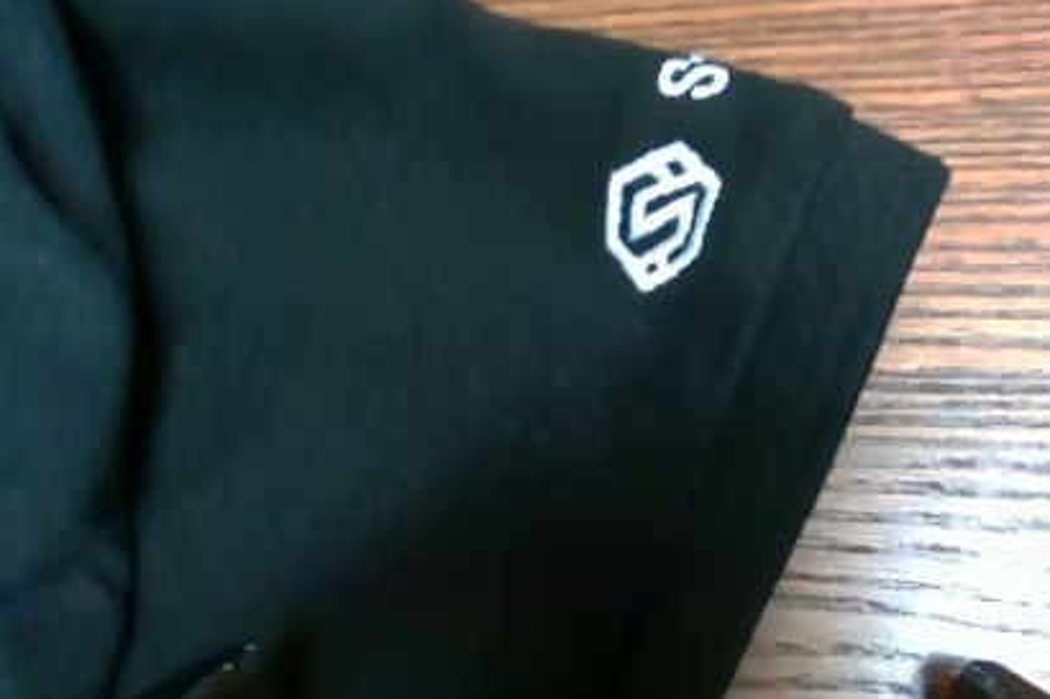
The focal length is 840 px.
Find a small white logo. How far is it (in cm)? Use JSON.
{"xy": [659, 213], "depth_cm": 11.4}
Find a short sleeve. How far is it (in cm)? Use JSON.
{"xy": [564, 375], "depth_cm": 11.1}
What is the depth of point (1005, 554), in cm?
10.6
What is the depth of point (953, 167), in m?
0.12
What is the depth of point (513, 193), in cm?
11.9
